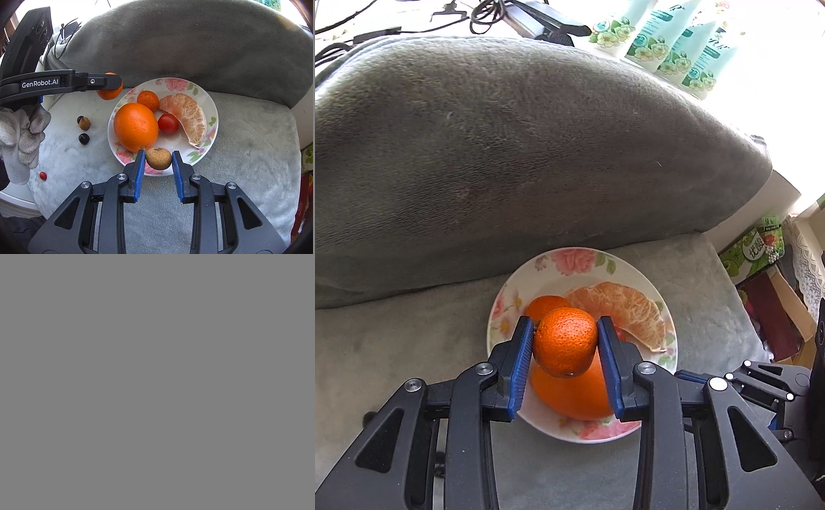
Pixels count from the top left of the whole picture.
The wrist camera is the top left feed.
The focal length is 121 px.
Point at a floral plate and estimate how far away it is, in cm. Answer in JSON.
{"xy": [212, 109], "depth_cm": 16.9}
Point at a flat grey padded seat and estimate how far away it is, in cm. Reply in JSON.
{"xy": [250, 140], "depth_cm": 15.3}
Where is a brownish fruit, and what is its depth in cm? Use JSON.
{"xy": [158, 158], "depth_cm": 10.9}
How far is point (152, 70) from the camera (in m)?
0.23
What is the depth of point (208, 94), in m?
0.18
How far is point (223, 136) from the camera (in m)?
0.17
